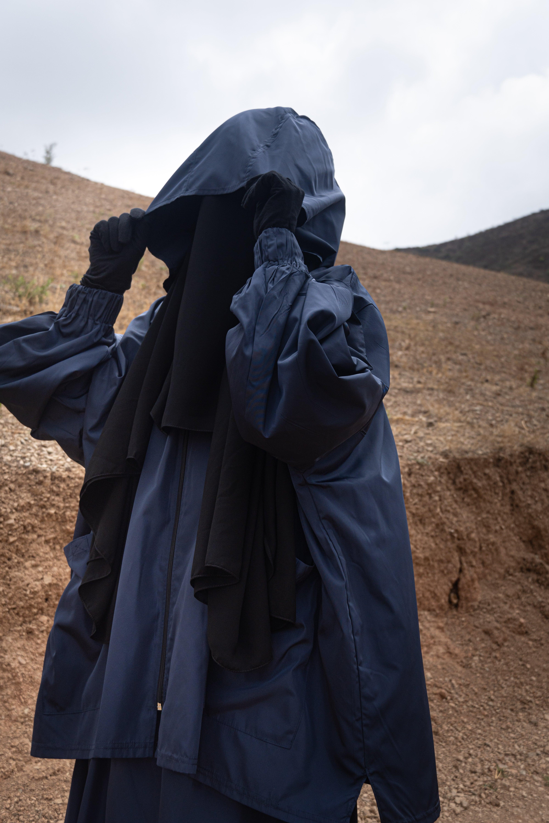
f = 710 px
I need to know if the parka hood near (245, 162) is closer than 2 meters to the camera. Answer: Yep.
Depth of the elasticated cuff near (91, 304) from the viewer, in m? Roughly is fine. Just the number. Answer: 1.19
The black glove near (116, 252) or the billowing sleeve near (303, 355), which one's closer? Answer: billowing sleeve
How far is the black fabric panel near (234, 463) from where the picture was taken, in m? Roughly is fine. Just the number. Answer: 0.95
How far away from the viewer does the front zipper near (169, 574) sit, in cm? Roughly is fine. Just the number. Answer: 101
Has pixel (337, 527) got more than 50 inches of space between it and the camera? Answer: Nope.
